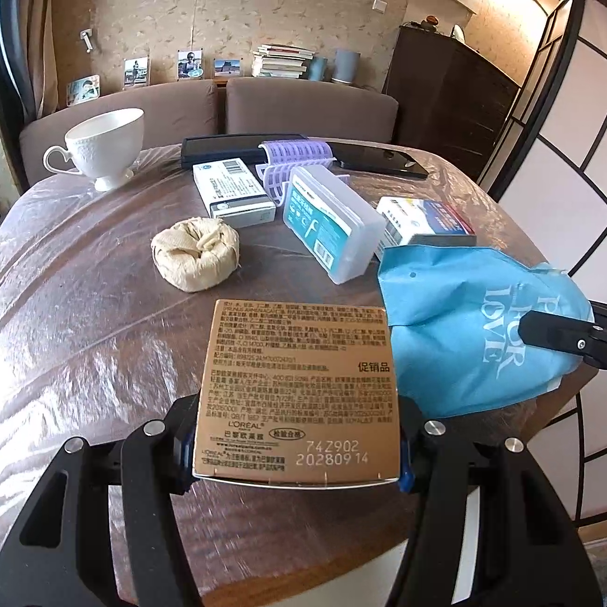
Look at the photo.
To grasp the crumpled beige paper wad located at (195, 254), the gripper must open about 5.8 cm.
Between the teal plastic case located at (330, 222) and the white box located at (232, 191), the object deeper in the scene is the white box.
